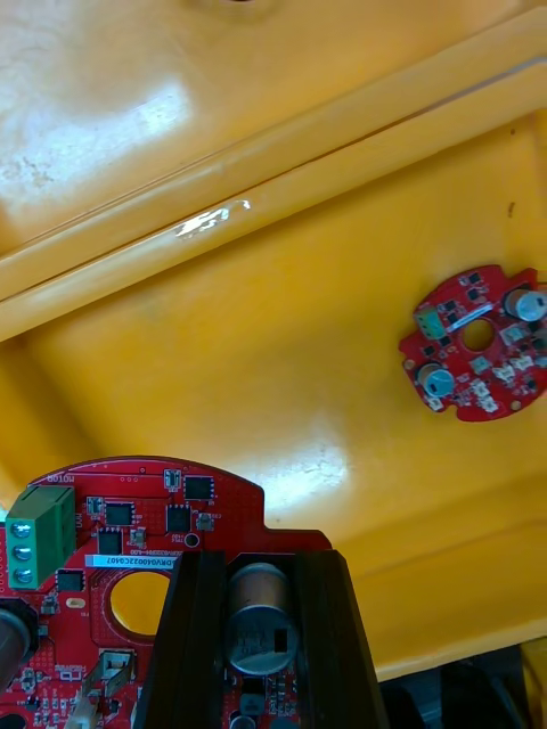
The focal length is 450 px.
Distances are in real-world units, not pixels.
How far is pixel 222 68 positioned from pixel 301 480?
0.800 feet

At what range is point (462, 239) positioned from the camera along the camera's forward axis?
0.800ft

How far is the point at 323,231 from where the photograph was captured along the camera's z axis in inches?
9.52

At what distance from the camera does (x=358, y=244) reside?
0.802 ft

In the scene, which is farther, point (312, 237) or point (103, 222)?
point (312, 237)

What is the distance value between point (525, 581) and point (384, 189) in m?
0.267

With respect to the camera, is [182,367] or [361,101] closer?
[361,101]

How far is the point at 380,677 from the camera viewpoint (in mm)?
288

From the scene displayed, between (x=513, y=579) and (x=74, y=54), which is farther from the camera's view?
(x=513, y=579)

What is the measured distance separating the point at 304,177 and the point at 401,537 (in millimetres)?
266

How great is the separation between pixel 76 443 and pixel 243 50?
0.781ft

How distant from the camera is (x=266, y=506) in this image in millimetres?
311

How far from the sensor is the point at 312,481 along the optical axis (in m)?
0.303

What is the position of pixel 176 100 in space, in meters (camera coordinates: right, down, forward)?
(-0.042, -0.124, 0.218)

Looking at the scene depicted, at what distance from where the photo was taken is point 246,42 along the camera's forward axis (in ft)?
0.685

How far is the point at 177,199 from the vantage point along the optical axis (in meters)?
0.174

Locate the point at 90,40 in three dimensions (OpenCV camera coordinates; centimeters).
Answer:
(-8.1, -14.7, 20.8)

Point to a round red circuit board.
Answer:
(149, 513)
